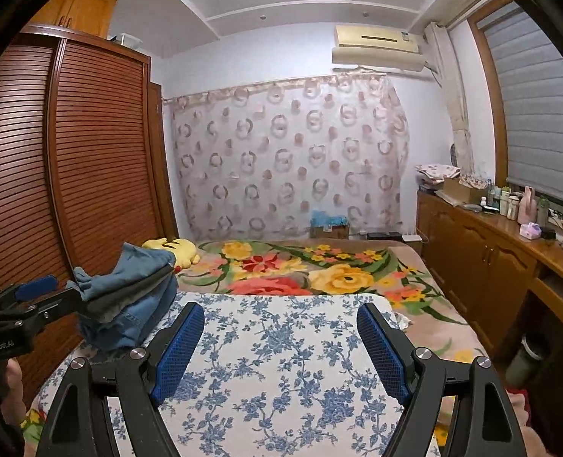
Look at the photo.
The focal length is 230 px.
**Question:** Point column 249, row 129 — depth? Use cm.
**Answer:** Depth: 201 cm.

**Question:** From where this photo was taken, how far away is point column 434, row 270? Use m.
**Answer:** I'd estimate 1.68 m.

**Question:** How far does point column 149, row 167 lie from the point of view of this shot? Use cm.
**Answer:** 119 cm or so.

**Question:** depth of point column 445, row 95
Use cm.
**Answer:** About 148 cm from the camera.

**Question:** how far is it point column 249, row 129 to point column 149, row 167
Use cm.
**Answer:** About 109 cm, straight-line.

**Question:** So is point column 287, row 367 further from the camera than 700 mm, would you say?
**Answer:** No

